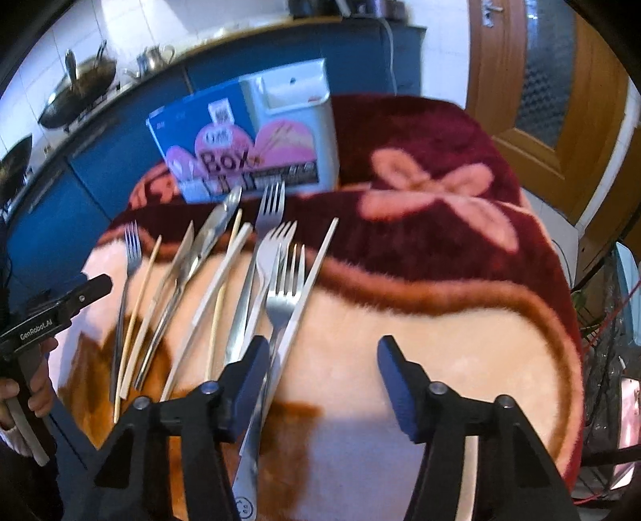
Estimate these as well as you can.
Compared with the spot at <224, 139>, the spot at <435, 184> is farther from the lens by 4cm.
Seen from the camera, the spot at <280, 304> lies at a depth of 16cm.
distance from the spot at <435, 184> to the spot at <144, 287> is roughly 31cm
